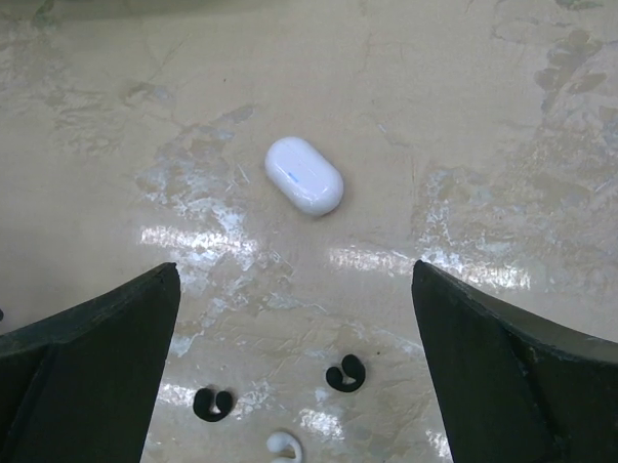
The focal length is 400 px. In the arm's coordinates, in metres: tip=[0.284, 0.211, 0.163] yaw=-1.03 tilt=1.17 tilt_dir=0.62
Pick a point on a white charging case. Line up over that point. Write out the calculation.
White charging case: pixel (306, 178)
Going straight down, the gripper lands at: (333, 305)
Offset right in the image ≈ -0.014 m
Offset up in the image ≈ 0.085 m
Image right, in the arm's axes = (cos(yaw), sin(yaw)) = (cos(-1.03), sin(-1.03)) = (0.515, -0.857)
Image up, in the arm's axes = (-sin(yaw), cos(yaw)) = (0.857, 0.515)
Move = offset right * image right + offset up * image up = -0.014 * (0.515, -0.857) + 0.085 * (0.857, 0.515) = (0.066, 0.056) m
Target = tip + move = (0.284, 0.211) + (0.066, 0.056) = (0.350, 0.267) m
Distance to move = sqrt(0.066^2 + 0.056^2) = 0.087 m
Already lined up (within 0.02 m)? 0.087 >= 0.02, so no
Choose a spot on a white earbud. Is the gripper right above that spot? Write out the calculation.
White earbud: pixel (280, 442)
Going straight down, the gripper lands at: (333, 305)
Offset right in the image ≈ -0.038 m
Offset up in the image ≈ -0.092 m
Image right, in the arm's axes = (cos(yaw), sin(yaw)) = (cos(-1.03), sin(-1.03)) = (0.515, -0.857)
Image up, in the arm's axes = (-sin(yaw), cos(yaw)) = (0.857, 0.515)
Move = offset right * image right + offset up * image up = -0.038 * (0.515, -0.857) + (-0.092) * (0.857, 0.515) = (-0.098, -0.015) m
Target = tip + move = (0.284, 0.211) + (-0.098, -0.015) = (0.186, 0.196) m
Distance to move = sqrt((-0.098)^2 + (-0.015)^2) = 0.099 m
Lined up (within 0.02 m)? 0.099 >= 0.02, so no
